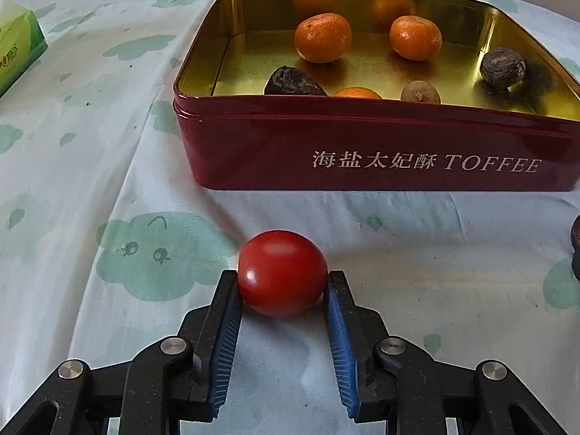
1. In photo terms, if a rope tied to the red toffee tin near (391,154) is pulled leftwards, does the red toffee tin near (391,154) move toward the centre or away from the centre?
toward the centre
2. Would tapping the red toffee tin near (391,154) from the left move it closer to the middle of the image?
no
